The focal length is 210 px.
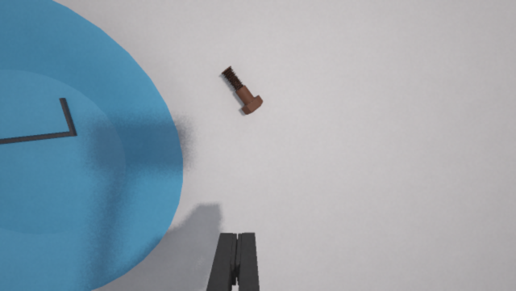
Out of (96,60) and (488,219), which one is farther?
(488,219)

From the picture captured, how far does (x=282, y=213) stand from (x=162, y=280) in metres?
0.13

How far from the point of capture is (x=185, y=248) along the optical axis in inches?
7.69

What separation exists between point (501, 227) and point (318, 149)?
28.1 centimetres

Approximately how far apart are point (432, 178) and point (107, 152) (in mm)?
313

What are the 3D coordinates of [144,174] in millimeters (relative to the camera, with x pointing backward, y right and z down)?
(-163, -89, 23)

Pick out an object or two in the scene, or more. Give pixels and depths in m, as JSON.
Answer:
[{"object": "bolt", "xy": [243, 92], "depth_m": 0.159}, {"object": "plate", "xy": [89, 176], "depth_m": 0.162}, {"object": "hex key", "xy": [47, 136], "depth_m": 0.148}]

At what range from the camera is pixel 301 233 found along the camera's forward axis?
214mm

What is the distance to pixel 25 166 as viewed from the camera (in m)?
0.15

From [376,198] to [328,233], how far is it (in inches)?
2.44

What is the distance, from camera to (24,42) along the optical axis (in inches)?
5.14

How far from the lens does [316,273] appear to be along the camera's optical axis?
0.23 m

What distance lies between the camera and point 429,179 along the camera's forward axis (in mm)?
226

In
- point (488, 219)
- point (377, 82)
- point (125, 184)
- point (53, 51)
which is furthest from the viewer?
point (488, 219)

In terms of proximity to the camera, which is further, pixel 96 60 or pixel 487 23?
pixel 487 23

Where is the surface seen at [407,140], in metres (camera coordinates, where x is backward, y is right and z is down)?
(-0.210, 0.150, -0.004)

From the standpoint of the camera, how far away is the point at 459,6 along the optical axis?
18.6cm

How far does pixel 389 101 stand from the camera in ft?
0.64
